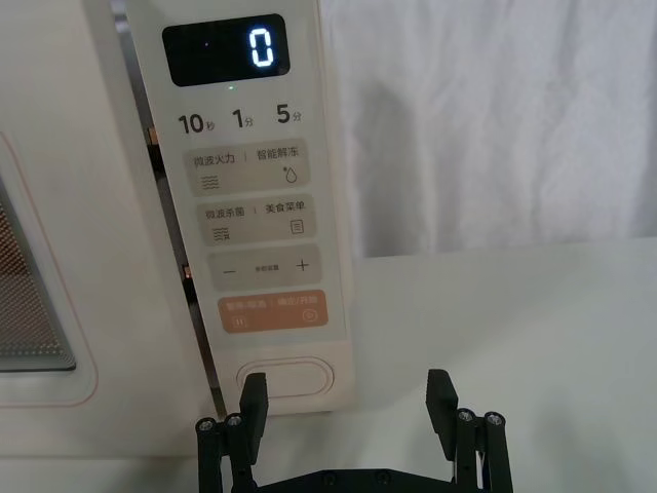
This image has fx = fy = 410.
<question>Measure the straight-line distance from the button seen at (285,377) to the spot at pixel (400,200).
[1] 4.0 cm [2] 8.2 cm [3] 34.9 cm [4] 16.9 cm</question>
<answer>3</answer>
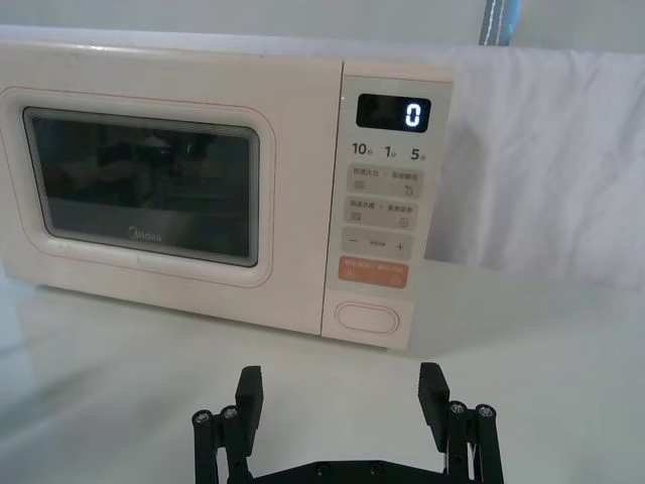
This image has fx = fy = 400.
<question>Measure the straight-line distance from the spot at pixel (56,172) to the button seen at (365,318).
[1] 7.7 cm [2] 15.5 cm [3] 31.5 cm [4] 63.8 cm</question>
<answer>3</answer>
